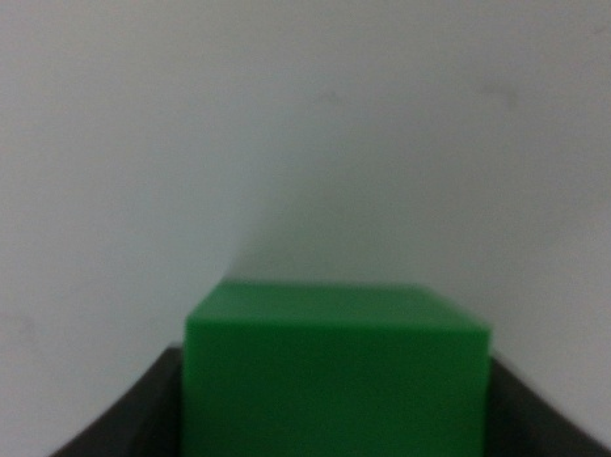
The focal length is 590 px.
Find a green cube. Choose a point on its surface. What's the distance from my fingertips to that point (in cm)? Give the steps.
Where the fingertips would meet: pixel (321, 398), depth ≈ 11.9 cm
Green cube: pixel (336, 371), depth ≈ 10.2 cm
Ahead = object depth - fingertip depth = 10.2 - 11.9 = -1.7 cm
Right of the fingertips ≈ 0.1 cm
Down from the fingertips ≈ -0.9 cm
Total distance = √(ahead² + right² + down²) = √((-1.7)² + 0.1² + (-0.9)²) = 1.9 cm
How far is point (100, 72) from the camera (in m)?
0.144
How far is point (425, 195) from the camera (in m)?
0.145
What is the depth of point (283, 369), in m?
0.101
